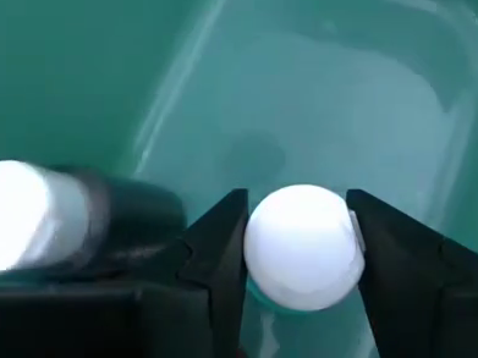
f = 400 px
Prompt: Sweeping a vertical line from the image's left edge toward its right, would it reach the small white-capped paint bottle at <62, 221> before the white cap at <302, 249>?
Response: Yes.

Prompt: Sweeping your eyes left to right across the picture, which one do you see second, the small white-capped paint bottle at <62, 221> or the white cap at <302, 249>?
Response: The white cap.

